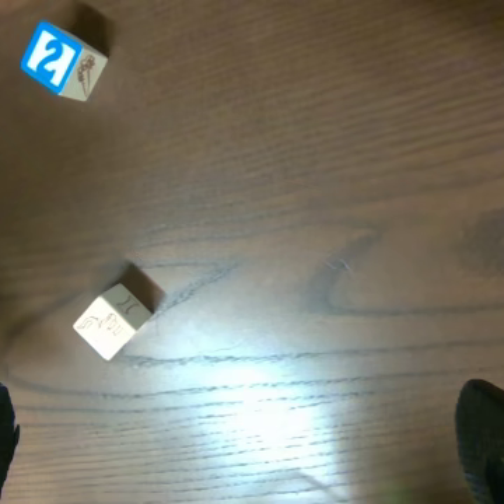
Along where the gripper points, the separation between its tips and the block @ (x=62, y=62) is 19.4 cm.
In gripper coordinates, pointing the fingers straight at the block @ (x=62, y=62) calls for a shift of 9.2 cm to the left and 6.2 cm up.
